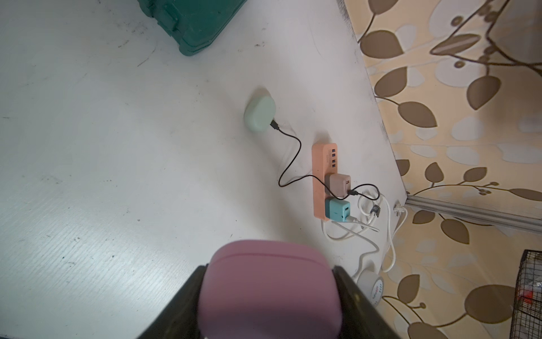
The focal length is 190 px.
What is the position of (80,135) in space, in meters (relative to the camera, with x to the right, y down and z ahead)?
(-0.196, -0.032, 0.195)

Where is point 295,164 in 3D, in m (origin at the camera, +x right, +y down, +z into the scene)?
(0.053, -0.007, 0.387)

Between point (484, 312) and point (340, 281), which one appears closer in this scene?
point (340, 281)

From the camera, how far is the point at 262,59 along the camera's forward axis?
0.32 metres

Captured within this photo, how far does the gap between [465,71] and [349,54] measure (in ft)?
0.82

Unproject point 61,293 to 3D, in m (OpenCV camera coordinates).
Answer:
(-0.219, 0.122, 0.198)

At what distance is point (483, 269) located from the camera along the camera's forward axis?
0.59 meters

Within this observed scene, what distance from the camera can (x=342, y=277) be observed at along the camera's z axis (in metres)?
0.08

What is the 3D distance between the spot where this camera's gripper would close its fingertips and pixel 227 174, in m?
0.22

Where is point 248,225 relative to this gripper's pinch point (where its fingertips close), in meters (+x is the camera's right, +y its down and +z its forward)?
(-0.037, 0.042, 0.234)

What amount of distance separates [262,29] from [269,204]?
27.9 cm

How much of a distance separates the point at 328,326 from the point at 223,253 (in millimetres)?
48

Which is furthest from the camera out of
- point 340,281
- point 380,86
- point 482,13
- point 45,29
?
point 380,86

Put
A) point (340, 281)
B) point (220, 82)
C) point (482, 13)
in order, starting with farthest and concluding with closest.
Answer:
point (482, 13) > point (220, 82) > point (340, 281)

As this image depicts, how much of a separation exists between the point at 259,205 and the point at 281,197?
51 mm

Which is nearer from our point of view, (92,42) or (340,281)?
(340,281)

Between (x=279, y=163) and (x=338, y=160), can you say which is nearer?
(x=279, y=163)

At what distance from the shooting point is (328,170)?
15.92 inches

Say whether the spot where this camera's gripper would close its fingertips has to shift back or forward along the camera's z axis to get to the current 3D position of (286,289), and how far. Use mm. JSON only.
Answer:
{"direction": "back", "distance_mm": 25}

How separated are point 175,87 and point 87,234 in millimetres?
185

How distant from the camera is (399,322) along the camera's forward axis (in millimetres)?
638

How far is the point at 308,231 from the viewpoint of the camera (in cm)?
43.1

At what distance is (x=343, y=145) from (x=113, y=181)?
1.501 ft

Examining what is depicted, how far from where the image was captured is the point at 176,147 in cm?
25.1

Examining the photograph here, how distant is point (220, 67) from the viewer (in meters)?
0.28

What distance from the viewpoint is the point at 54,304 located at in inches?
7.70

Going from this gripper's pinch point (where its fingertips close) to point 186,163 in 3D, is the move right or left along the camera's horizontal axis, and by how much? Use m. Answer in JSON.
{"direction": "left", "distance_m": 0.115}
